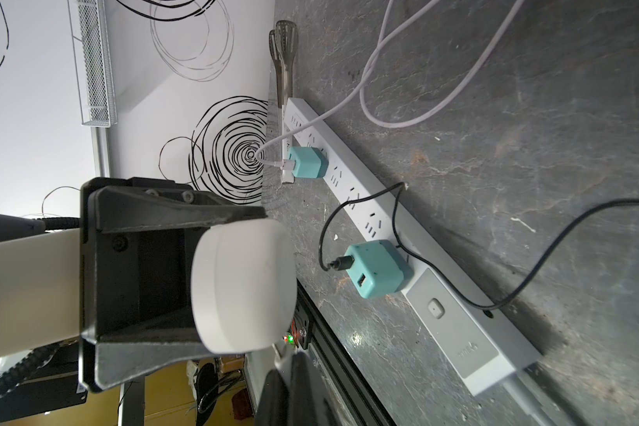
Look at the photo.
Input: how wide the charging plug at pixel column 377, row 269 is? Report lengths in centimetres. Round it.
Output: 5 centimetres.
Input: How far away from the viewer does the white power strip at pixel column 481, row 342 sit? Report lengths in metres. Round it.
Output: 0.18 metres.
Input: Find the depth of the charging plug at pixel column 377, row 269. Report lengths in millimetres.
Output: 234 millimetres.
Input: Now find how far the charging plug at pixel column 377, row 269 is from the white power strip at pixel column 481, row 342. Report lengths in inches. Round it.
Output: 3 inches.
